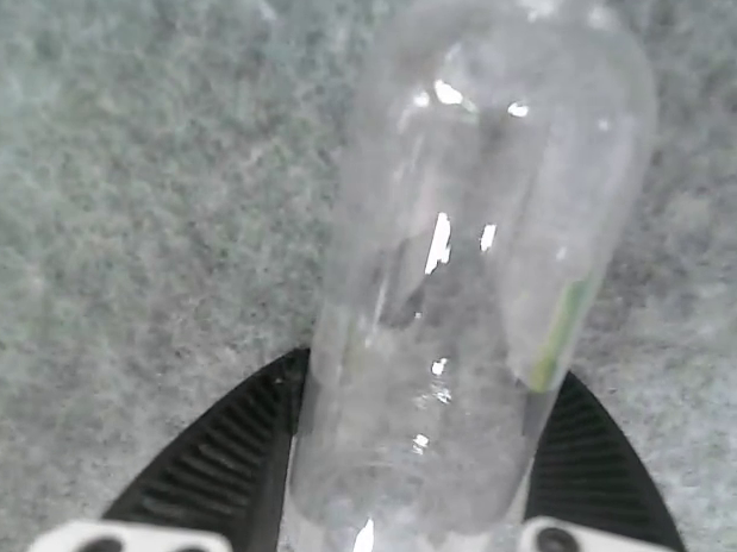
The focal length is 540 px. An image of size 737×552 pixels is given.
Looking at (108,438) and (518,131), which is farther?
(108,438)

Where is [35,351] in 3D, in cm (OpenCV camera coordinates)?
(-7.2, 1.6, 11.8)

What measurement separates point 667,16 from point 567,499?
82 mm

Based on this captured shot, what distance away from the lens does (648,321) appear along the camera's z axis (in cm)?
11.4

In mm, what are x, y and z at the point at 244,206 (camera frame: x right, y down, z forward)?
(-24, -13, 104)

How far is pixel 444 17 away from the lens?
3.29 inches

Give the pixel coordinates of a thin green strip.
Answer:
(559, 328)

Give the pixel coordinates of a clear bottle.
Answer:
(485, 207)

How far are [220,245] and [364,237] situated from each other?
3.1cm

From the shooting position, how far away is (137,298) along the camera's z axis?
11.3 centimetres

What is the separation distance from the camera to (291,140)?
0.099 metres

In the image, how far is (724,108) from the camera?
3.80 inches

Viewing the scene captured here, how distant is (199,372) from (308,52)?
71mm

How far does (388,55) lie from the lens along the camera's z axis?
89 mm

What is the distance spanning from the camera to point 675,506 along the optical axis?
0.444ft

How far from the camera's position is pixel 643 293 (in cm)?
11.1

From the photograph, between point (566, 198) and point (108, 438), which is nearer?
point (566, 198)
